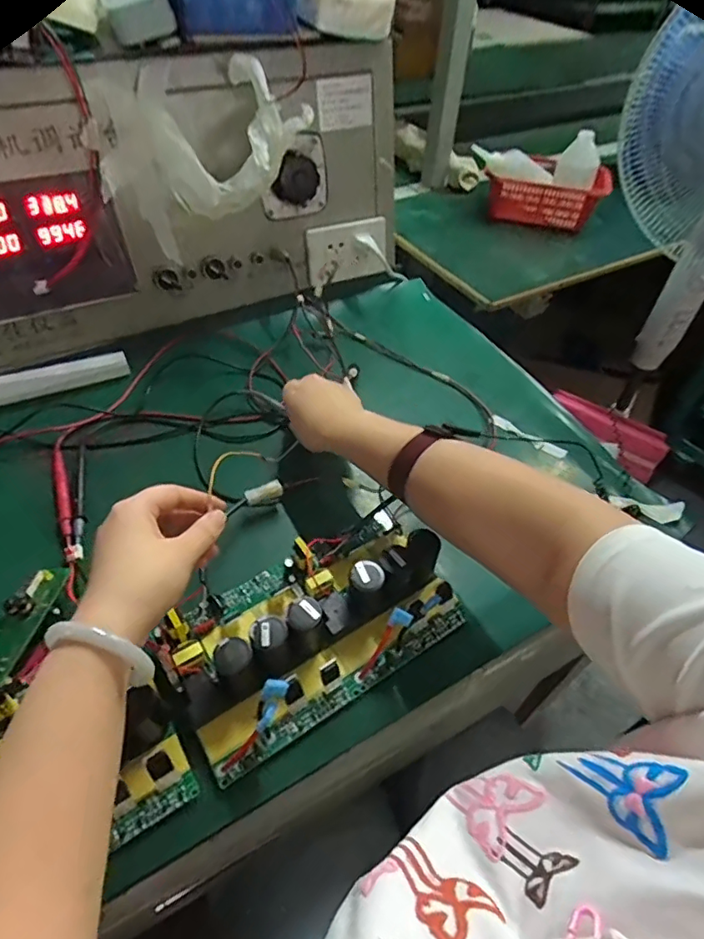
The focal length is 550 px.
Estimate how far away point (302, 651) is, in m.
0.435
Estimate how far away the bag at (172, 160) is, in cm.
60.1
